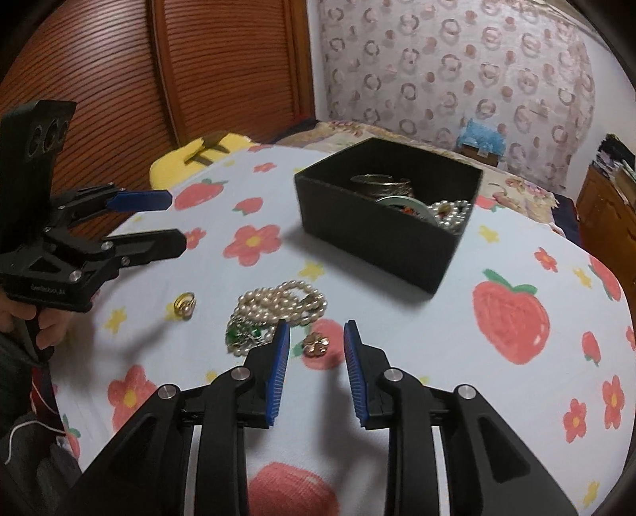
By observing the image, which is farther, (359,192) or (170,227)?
(170,227)

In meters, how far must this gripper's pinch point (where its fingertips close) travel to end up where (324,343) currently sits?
0.02

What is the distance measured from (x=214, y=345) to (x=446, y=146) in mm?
2142

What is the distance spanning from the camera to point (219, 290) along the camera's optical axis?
0.18m

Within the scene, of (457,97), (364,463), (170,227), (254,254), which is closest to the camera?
(364,463)

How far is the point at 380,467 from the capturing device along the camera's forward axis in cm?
9.2

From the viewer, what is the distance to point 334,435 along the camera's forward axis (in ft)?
0.35

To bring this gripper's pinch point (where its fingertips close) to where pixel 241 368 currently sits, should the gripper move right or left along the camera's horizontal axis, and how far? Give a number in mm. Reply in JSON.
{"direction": "left", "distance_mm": 27}

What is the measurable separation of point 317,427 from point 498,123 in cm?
214.2

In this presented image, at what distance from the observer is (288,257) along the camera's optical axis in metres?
0.20

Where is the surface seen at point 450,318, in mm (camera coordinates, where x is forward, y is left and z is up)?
(148, -92, -35)

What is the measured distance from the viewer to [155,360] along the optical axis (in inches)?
5.56

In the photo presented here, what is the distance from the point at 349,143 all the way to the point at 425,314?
1.14 metres

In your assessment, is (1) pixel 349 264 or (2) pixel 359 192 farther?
(2) pixel 359 192

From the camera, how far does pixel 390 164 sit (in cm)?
24.3

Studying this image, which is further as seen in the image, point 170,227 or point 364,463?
point 170,227

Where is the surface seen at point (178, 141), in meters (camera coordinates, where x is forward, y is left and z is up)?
(0.713, 0.514, 0.469)

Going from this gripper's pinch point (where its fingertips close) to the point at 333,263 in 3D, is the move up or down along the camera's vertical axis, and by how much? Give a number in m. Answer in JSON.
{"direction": "up", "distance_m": 0.040}

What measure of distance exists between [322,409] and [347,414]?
0.045 feet

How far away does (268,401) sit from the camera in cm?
6.8

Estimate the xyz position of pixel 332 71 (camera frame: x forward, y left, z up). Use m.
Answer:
(1.666, -0.140, 1.764)

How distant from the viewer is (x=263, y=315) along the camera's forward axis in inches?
6.24

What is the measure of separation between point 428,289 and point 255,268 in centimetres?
13.5

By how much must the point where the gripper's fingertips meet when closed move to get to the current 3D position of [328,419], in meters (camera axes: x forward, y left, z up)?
(-0.015, -0.005, -0.046)

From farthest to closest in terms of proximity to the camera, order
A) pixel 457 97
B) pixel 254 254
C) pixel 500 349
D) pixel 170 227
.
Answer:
pixel 457 97 > pixel 170 227 > pixel 254 254 > pixel 500 349

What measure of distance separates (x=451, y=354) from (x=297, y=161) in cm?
32.1

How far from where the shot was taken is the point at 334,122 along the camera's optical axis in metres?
1.27
